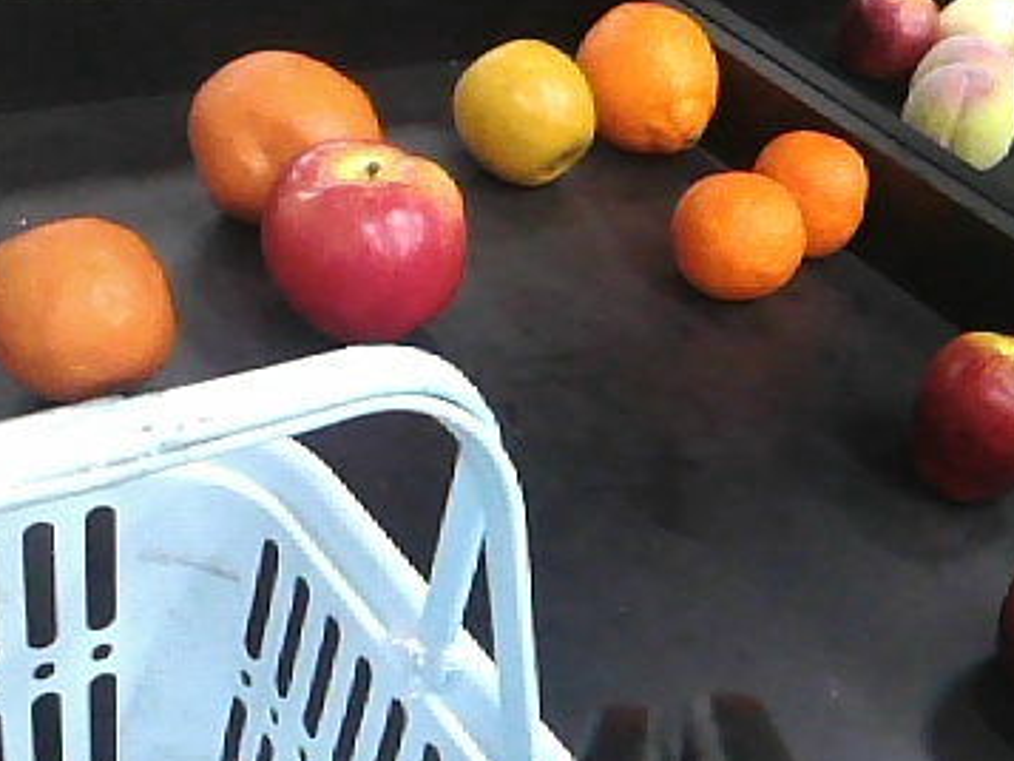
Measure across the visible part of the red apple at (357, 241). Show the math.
True size ≈ 9.2 cm
Edge pixels: (262, 241), (464, 241)
Size in pixels = 464 - 262 = 202 px
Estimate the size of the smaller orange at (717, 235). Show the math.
True size ≈ 7.4 cm
Edge pixels: (671, 235), (805, 235)
Size in pixels = 805 - 671 = 134 px
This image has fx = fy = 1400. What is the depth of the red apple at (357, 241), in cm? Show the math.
Distance = focal length · true size / size in pixels = 1400 · 9.2 / 202 = 63.8 cm
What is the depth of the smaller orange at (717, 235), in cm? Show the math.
Distance = focal length · true size / size in pixels = 1400 · 7.4 / 134 = 77.3 cm
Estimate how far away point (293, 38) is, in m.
0.86
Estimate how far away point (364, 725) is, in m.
0.38
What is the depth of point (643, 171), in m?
0.91
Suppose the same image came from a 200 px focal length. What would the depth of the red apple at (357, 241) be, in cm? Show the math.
Distance = focal length · true size / size in pixels = 200 · 9.2 / 202 = 9.1 cm
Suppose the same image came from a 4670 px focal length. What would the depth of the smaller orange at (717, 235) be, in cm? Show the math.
Distance = focal length · true size / size in pixels = 4670 · 7.4 / 134 = 257.9 cm
